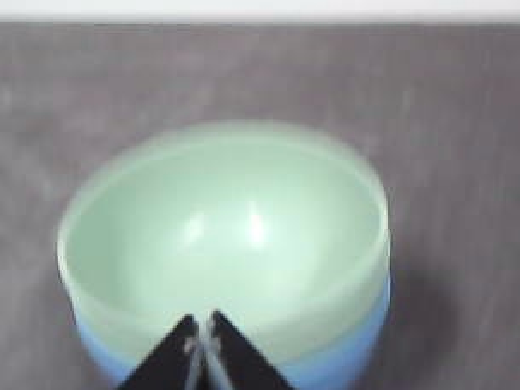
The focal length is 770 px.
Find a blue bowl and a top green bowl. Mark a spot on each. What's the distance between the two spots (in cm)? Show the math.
Blue bowl: pixel (344, 358), depth ≈ 28.9 cm
Top green bowl: pixel (225, 229), depth ≈ 39.0 cm
Gap in the image plane ≈ 5.9 cm
Depth gap = 39.0 − 28.9 = 10.1 cm
Straight-line distance = √(gap in the image plane² + depth gap²) = √(5.9² + 10.1²) = 11.7 cm
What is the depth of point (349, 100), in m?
0.609
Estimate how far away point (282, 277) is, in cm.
38.3
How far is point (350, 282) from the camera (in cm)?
27.1
